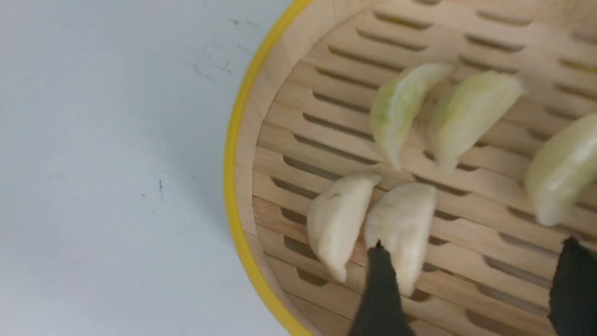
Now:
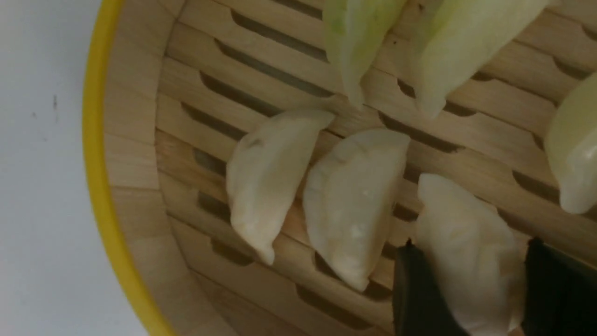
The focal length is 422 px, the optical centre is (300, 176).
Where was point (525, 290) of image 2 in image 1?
on the gripper
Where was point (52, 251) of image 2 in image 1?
[162, 291]
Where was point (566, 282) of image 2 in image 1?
on the gripper
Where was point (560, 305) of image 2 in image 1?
on the gripper
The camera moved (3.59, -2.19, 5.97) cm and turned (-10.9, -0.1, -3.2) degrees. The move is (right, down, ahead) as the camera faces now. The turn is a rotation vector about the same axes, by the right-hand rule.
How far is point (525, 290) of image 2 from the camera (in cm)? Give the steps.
In image 1: it moves with the camera, so can't triangulate
Estimated depth ≈ 11.2 cm
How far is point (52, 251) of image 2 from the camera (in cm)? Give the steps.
In image 1: (162, 291)
Lens distortion: small
Corrected for the turn = (162, 291) rotated by (10.9, 0.1, 3.2) degrees = (163, 201)
Parallax in x = 163 - 52 = 111 px
Pixels from centre = 163 - 300 = -137 px
Depth = (focal length × move right - pixels from centre × move ahead) / parallax = (422 × 3.59 - (-137) × 5.97) / 111 = (1514.98 - (-817.89)) / 111 = 2332.87 / 111 = 21.0 cm
